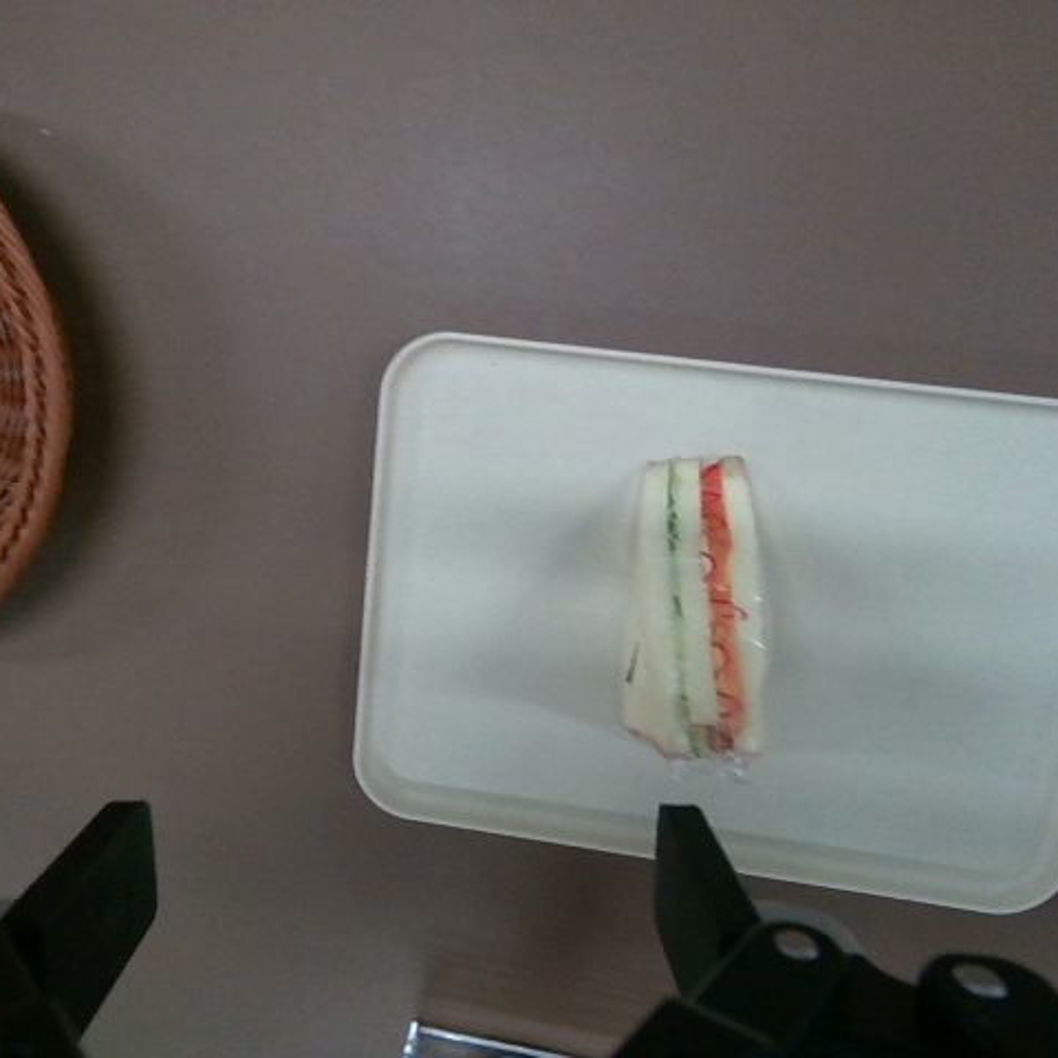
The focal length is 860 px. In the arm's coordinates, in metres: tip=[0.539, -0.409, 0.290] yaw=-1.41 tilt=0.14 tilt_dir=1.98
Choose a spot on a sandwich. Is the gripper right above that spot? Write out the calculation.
Sandwich: pixel (702, 607)
Spot straight below the gripper: (525, 531)
Offset right in the picture ≈ 0.082 m
Offset up in the picture ≈ -0.021 m
Picture right, in the arm's axes = (cos(yaw), sin(yaw)) = (cos(-1.41), sin(-1.41)) = (0.160, -0.987)
Picture up, in the arm's axes = (-sin(yaw), cos(yaw)) = (0.987, 0.160)
Move = offset right × picture right + offset up × picture up = 0.082 × (0.160, -0.987) + (-0.021) × (0.987, 0.160) = (-0.008, -0.084) m
Target = tip + move = (0.539, -0.409) + (-0.008, -0.084) = (0.531, -0.493) m
Distance to move = √((-0.008)² + (-0.084)²) = 0.084 m
Lined up (within 0.02 m)? 0.084 ≥ 0.02, so no
